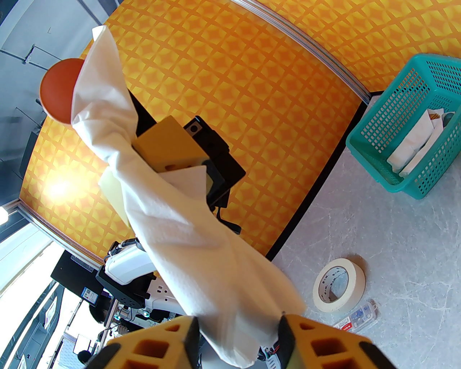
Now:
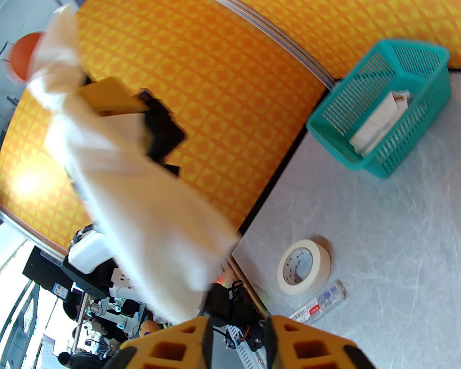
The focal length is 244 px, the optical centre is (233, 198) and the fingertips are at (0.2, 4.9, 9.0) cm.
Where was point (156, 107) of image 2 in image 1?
[211, 140]
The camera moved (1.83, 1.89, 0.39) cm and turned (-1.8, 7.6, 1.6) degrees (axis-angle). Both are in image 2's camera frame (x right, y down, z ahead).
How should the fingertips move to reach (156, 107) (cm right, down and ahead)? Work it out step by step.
In image 1: (211, 140)
Lens distortion: too large to triangulate
Depth ≈ 18.0 cm
Right of the camera ≈ -6.3 cm
Down from the camera ≈ -7.4 cm
Offset = (right, down, depth) - fingertips = (-6.3, -7.4, 18.0) - (0.2, 4.9, 9.0) = (-6.5, -12.3, 9.0) cm
Between the fingers? no
